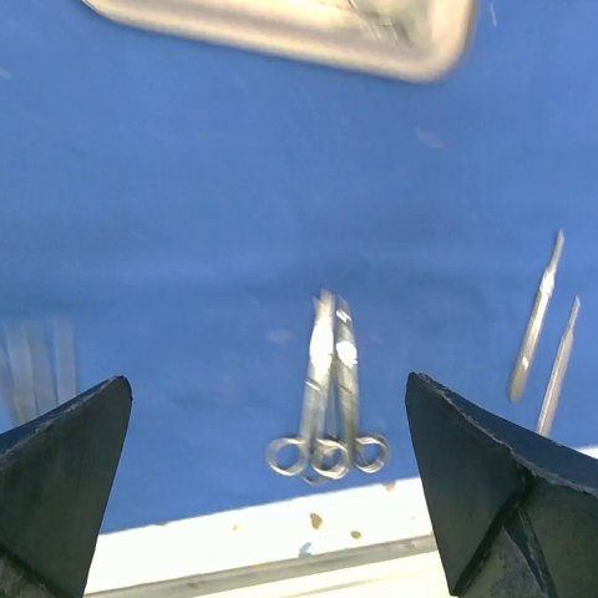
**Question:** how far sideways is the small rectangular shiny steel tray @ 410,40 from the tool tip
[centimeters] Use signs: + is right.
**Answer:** 8.3

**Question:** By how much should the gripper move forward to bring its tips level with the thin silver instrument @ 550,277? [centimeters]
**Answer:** 17.7

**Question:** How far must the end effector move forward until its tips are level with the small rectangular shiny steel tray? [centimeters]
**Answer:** 24.7

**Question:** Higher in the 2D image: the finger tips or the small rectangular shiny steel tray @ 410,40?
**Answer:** the small rectangular shiny steel tray @ 410,40

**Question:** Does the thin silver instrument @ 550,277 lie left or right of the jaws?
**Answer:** right

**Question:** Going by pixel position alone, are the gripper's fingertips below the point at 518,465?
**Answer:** no

